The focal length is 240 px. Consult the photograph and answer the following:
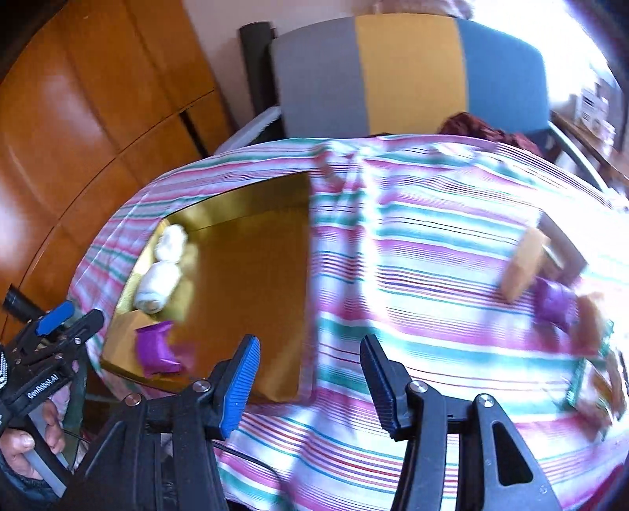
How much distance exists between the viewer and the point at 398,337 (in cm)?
19.4

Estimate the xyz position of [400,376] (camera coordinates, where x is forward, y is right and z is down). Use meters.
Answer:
(0.077, 0.033, 0.037)

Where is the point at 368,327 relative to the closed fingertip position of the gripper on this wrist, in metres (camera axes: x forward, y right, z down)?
(0.069, 0.049, 0.009)

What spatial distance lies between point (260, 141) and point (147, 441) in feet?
3.286

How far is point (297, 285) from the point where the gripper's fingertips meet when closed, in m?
0.135

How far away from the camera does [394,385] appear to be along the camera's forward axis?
0.072 metres

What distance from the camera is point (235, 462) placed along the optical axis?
0.520 feet

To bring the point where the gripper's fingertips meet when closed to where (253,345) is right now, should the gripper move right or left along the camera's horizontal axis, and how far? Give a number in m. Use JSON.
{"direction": "left", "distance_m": 0.027}

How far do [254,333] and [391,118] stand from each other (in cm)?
87.7

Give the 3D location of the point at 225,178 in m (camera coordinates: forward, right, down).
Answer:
(0.475, -0.182, -0.209)

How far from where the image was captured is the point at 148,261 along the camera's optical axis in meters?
0.319

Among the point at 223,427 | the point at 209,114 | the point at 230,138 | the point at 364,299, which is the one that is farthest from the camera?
the point at 209,114

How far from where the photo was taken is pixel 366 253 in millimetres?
247

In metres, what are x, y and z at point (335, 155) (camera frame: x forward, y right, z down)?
(0.381, 0.046, -0.206)

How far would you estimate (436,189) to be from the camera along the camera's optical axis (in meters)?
0.295

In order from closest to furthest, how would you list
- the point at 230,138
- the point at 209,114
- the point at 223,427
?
the point at 223,427 < the point at 230,138 < the point at 209,114

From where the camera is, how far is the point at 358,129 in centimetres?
80.6

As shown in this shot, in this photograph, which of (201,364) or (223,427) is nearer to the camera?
(223,427)

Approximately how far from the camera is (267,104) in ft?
3.000

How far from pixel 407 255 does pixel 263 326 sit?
16.9 cm

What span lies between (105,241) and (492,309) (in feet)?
2.875

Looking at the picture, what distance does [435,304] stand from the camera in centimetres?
20.5

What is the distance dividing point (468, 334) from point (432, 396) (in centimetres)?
15.7

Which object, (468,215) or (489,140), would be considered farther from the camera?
(489,140)

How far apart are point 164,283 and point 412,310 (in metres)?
0.302

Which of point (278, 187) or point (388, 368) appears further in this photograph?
point (278, 187)

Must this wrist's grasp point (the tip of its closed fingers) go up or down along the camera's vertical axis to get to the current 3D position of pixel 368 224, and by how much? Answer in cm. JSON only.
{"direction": "up", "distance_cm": 9.6}
